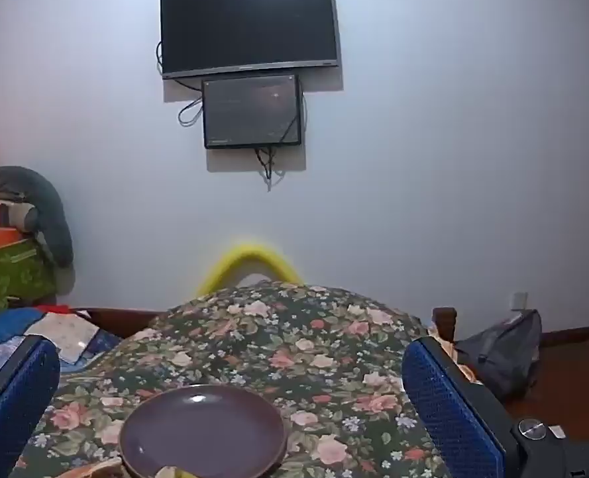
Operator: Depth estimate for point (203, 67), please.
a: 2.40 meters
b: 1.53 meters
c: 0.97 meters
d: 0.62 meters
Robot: b
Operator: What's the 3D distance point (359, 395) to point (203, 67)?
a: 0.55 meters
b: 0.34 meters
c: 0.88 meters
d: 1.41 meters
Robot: d
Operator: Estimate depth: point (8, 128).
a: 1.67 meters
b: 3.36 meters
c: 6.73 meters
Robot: a
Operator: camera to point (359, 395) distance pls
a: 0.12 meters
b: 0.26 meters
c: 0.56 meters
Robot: c
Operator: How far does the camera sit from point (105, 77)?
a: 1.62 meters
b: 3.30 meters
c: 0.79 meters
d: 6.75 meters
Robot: a
